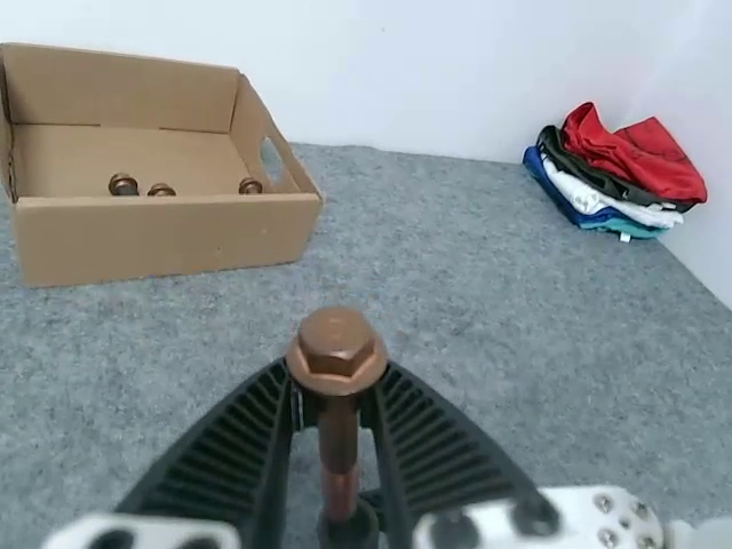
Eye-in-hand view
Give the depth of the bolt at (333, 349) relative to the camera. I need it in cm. Around 11.2cm
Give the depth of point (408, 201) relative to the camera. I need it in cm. Around 54.3cm
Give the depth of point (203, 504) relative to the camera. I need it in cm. Around 8.2cm
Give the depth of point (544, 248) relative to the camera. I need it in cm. Around 57.4cm
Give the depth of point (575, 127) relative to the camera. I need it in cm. Around 67.8cm
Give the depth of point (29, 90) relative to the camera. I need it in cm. Around 39.8cm
